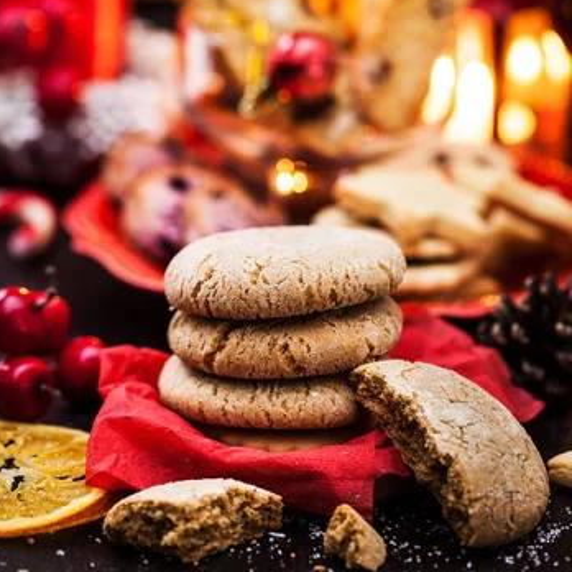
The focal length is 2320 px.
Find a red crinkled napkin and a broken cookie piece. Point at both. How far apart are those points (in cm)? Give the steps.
Red crinkled napkin: at (295, 477), depth ≈ 60.4 cm
Broken cookie piece: at (459, 447), depth ≈ 58.7 cm
Offset across the image ≈ 4.2 cm
Depth offset = 60.4 - 58.7 = 1.7 cm
Straight-line distance = sqrt(offset across the image^2 + depth offset^2) = sqrt(4.2^2 + 1.7^2) = 4.5 cm
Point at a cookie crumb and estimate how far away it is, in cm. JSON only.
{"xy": [193, 516], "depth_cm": 58.5}
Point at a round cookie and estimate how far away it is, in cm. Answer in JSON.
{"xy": [283, 272], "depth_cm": 60.6}
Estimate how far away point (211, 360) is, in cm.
61.3
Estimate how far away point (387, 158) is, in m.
0.774
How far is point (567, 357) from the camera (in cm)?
67.6
